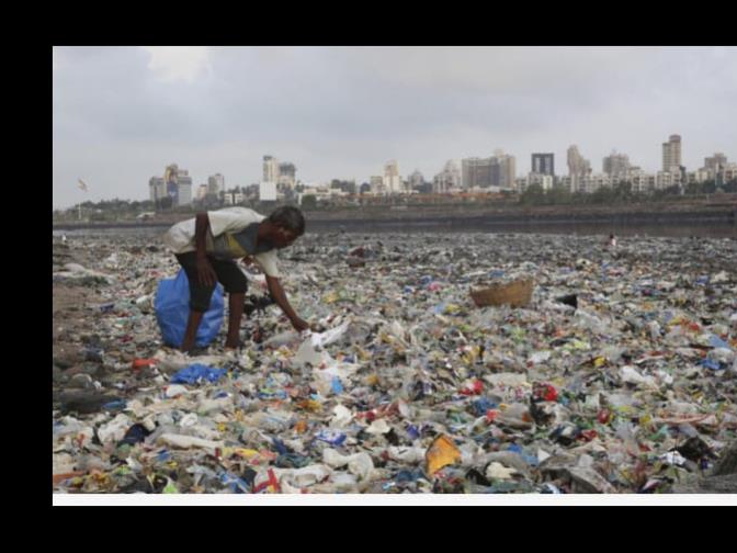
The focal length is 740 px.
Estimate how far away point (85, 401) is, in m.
3.04
